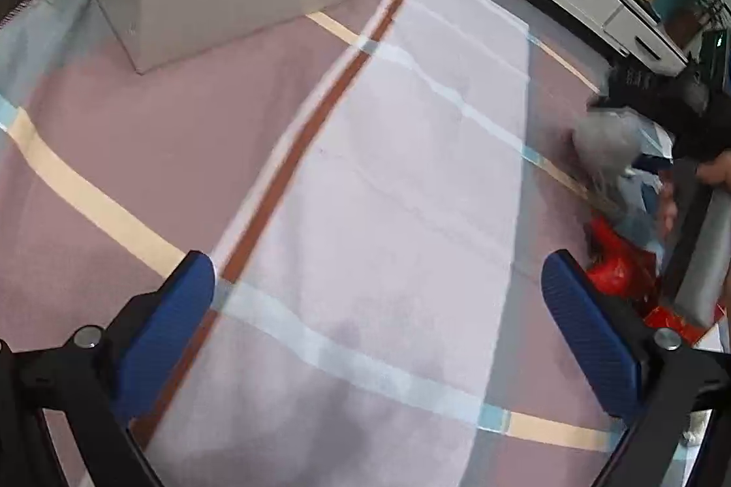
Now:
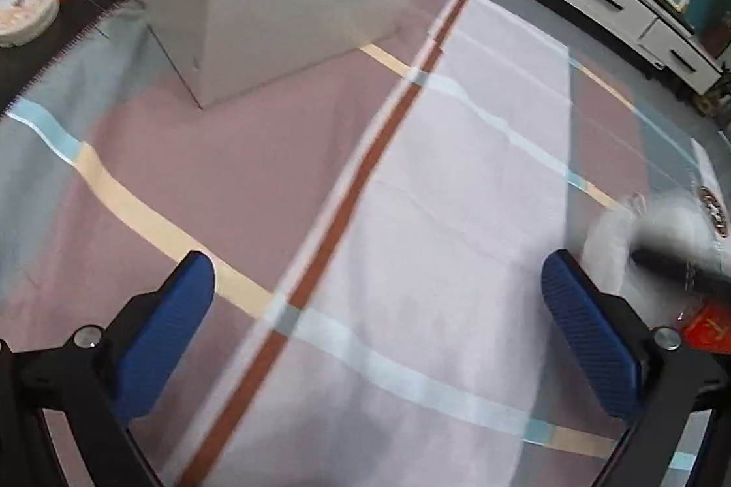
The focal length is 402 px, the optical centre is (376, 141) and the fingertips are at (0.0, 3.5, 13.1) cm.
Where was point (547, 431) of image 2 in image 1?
[501, 417]
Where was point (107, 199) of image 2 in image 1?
[38, 165]
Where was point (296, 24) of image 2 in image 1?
out of view
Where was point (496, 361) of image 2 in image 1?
[444, 340]
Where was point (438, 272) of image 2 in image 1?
[381, 245]
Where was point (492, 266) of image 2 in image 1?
[440, 240]
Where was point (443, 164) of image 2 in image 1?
[389, 133]
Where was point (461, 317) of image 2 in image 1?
[407, 293]
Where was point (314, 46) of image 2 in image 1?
[258, 12]
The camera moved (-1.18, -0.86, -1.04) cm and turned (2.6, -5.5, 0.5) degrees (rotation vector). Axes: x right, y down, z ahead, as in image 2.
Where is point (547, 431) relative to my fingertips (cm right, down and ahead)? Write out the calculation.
Match in image 1: (501, 417)
Lens distortion: too large to triangulate
Depth by eye ≈ 16.7 cm
Right of the camera ≈ 9.6 cm
Down from the camera ≈ 16.4 cm
Offset = (right, down, depth) − fingertips = (9.6, 16.4, 16.7) − (0.0, 3.5, 13.1) = (9.6, 12.9, 3.6) cm
Between the fingers? no
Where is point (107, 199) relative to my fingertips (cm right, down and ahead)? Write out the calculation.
Match in image 1: (38, 165)
Lens distortion: too large to triangulate
Depth by eye ≈ 16.4 cm
Right of the camera ≈ -13.3 cm
Down from the camera ≈ 2.9 cm
Offset = (right, down, depth) − fingertips = (-13.3, 2.9, 16.4) − (0.0, 3.5, 13.1) = (-13.3, -0.6, 3.3) cm
Between the fingers? no
